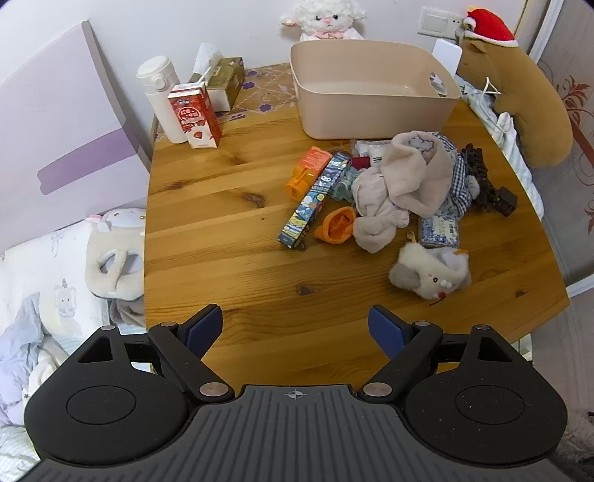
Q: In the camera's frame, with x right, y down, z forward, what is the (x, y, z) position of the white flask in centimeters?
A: -22.3, -24.4, 37.8
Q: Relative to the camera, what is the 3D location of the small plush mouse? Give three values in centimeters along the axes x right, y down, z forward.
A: 18.1, 4.1, 33.4
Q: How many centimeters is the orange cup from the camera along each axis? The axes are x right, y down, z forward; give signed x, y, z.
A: 1.0, -9.0, 39.4
